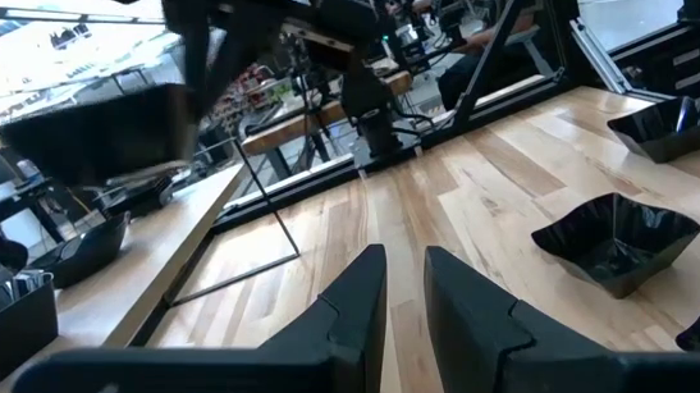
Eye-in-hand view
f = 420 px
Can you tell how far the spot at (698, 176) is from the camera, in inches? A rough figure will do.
Looks like 14 in.

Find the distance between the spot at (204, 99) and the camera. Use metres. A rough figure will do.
0.25 m from the camera.

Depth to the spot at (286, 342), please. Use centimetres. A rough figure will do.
6 cm, roughly.

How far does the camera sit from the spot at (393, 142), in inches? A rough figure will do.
It's roughly 30 in from the lens.

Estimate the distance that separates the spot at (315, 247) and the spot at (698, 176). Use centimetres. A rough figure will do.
Estimated: 44 cm.

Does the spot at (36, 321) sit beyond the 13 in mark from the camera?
no

